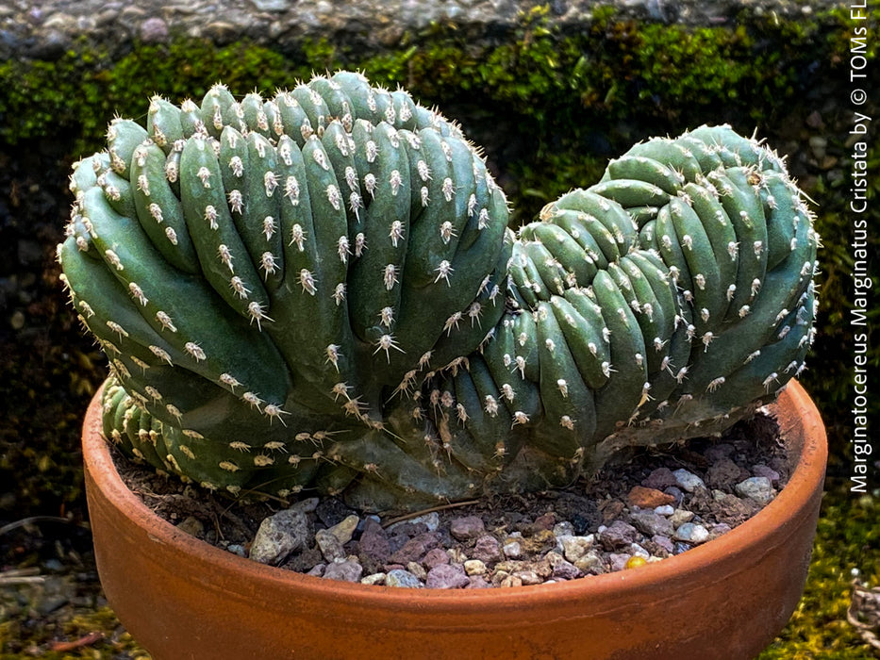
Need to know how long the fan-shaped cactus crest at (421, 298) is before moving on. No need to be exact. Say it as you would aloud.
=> Seventeen centimetres.
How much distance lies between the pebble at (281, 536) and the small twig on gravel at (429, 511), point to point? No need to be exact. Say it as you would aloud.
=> Four centimetres.
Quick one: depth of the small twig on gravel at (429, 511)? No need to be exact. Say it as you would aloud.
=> Thirty-six centimetres.
